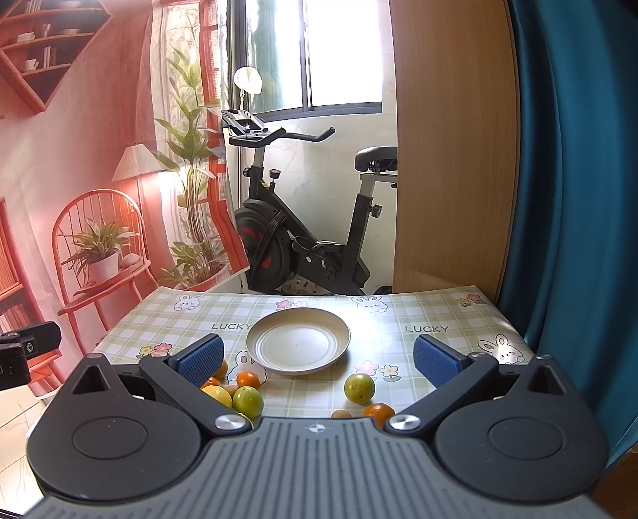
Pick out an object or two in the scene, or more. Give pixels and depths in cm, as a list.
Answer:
- empty plate (298, 342): 52.7 cm
- green fruit (359, 388): 38.9 cm
- checked tablecloth (438, 315): 65.5 cm

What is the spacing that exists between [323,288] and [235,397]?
4.122 feet

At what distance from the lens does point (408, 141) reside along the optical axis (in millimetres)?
671

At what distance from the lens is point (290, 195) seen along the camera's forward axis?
5.420 ft

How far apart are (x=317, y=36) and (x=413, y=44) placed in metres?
1.121

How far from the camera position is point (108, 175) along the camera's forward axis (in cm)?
75.8

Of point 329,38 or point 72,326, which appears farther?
point 329,38

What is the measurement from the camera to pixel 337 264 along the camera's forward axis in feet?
4.802

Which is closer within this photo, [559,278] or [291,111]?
[559,278]

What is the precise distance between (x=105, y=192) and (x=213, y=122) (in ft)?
1.948

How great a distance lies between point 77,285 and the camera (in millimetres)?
731

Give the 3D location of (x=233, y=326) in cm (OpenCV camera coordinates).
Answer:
(-18.6, 10.4, 57.4)

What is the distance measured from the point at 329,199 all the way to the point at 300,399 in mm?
1309

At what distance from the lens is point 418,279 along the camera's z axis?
2.805 feet

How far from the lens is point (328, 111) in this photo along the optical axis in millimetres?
1488

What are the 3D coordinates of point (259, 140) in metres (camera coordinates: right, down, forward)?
(-0.254, -0.523, 1.055)

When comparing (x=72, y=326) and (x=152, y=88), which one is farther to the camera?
(x=152, y=88)

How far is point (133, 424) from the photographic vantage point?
0.051 metres
